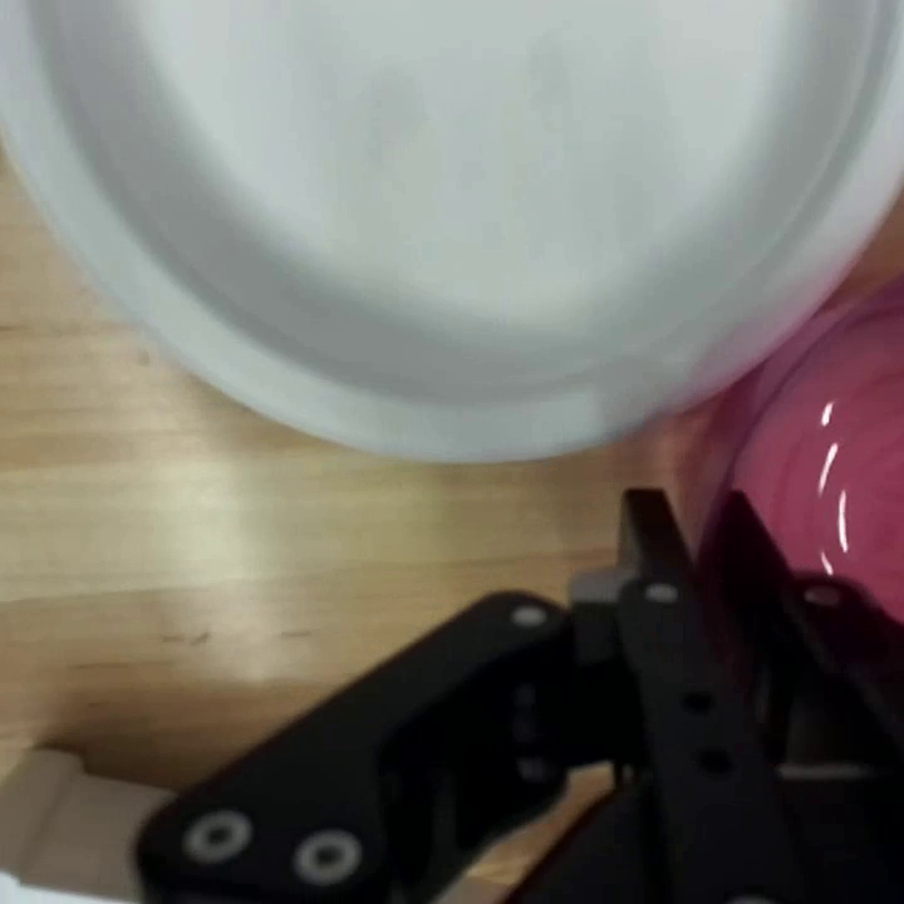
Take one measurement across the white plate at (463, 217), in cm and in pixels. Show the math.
Physical size: about 13.9 cm
Edge pixels: (55, 229), (874, 229)
Size in pixels = 874 - 55 = 819 px
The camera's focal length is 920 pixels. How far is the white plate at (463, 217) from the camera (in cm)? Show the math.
Distance = focal length * physical size / size in pixels = 920 * 13.9 / 819 = 15.6 cm
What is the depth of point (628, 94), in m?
0.167
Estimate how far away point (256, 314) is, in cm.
15.4
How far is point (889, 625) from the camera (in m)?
0.122
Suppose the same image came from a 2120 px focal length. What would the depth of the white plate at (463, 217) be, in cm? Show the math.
Distance = focal length * physical size / size in pixels = 2120 * 13.9 / 819 = 36.0 cm
